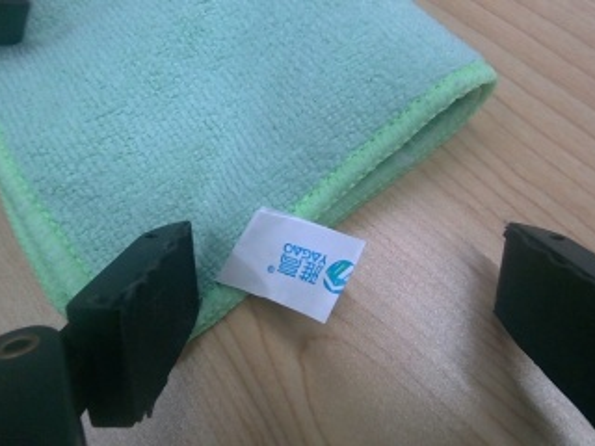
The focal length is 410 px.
From the lens, point (447, 339) is about ten centimetres away.
From the lens, point (8, 114) is about eleven centimetres away.
From the lens, point (73, 157) is about ten centimetres away.
From the lens, point (376, 52) is about ten centimetres away.
From the lens, point (132, 166) is about ten centimetres away.
From the lens, point (534, 197) is about eleven centimetres away.
Point (8, 114) lies at a distance from point (132, 166) of about four centimetres.
